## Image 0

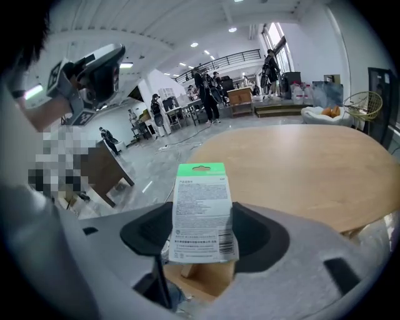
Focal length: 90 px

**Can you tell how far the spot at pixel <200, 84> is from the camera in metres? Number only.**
2.10

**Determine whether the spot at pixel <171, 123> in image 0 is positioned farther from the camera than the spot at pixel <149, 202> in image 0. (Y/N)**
Y

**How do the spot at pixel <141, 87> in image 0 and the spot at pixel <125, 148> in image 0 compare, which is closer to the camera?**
spot at pixel <141, 87> in image 0

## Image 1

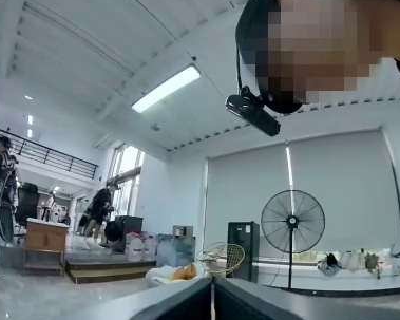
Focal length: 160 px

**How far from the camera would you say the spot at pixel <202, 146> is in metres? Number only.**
3.53

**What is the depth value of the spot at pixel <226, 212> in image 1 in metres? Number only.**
2.91

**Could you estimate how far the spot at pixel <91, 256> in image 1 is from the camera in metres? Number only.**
2.26

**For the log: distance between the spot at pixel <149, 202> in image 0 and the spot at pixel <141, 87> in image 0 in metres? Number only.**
4.94

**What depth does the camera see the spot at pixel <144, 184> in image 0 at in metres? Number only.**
1.12

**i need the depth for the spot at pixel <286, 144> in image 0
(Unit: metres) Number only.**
0.26

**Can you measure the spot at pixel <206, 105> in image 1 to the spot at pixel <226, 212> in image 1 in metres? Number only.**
1.99

